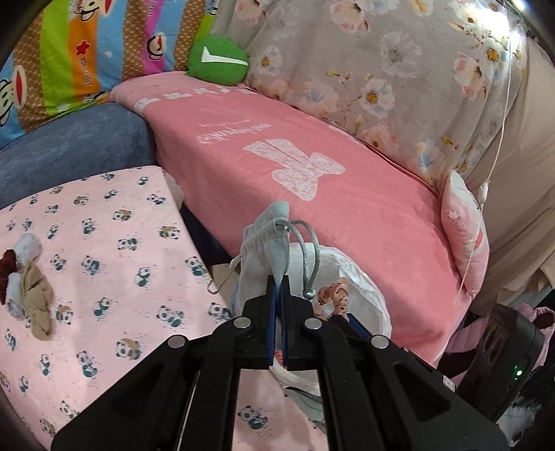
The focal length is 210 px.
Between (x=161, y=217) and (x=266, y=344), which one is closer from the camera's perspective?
(x=266, y=344)

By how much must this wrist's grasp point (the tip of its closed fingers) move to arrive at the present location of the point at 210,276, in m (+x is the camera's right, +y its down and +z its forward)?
(-0.103, 0.042, 0.175)

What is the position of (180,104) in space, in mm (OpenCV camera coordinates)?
(-338, -420, 598)

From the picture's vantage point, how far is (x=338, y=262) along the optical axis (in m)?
0.386

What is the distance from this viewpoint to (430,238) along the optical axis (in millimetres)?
521

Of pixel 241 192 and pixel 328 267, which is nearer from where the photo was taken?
pixel 328 267

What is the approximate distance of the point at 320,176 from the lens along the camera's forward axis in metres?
0.533

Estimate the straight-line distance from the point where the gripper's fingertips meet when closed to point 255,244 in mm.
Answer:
28

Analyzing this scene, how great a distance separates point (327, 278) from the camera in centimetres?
41.0

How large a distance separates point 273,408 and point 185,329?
15.2 cm

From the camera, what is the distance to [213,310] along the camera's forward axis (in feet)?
0.871

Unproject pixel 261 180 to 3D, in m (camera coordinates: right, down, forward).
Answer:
(-0.036, -0.093, 0.438)

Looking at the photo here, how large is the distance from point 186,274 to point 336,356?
0.275m

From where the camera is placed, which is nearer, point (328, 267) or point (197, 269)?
point (197, 269)

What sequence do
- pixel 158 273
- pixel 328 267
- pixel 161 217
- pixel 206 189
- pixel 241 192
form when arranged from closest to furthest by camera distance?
pixel 158 273 → pixel 161 217 → pixel 328 267 → pixel 241 192 → pixel 206 189

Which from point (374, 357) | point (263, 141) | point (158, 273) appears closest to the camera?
point (374, 357)

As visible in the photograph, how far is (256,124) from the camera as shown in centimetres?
64.6

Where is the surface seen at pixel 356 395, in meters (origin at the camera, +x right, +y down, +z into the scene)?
(0.022, 0.049, 0.044)

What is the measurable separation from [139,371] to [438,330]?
1.723 feet

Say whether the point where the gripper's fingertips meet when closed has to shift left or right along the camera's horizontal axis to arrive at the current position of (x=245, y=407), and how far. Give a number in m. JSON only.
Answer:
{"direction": "left", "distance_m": 0.039}

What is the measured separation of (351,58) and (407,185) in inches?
23.61

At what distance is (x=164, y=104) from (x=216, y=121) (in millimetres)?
230

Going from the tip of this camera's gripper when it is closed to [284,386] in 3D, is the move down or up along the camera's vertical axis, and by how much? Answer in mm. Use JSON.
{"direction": "down", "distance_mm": 178}

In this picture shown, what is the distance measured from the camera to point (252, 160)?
0.468 m

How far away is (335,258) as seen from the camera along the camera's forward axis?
387mm

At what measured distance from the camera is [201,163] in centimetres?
48.4

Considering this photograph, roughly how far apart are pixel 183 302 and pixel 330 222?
0.995ft
